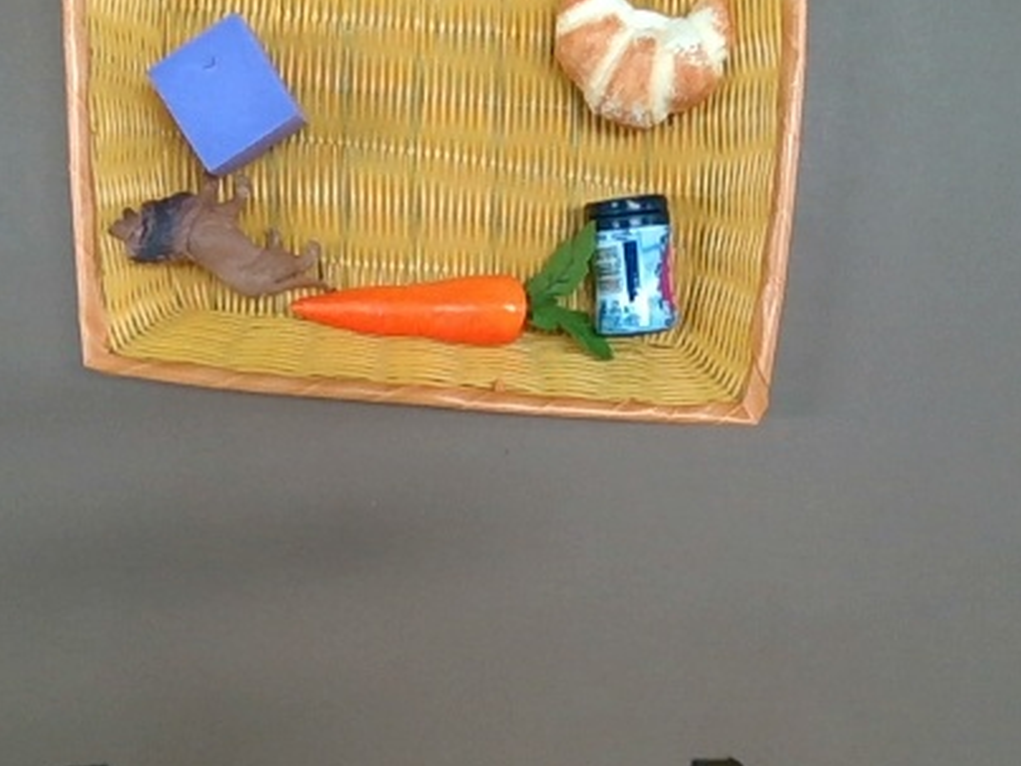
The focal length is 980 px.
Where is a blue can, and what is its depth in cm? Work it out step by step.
Location: (635, 302)
Endpoints: (625, 199), (638, 332)
Apparent size = sqrt((638 - 625)**2 + (332 - 199)**2) = 134 px
True size ~ 7.6 cm
Distance = focal length * true size / apparent size = 980 * 7.6 / 134 = 55.6 cm
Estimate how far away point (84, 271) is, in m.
0.539
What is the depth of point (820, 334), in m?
0.613
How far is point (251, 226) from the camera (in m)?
0.602
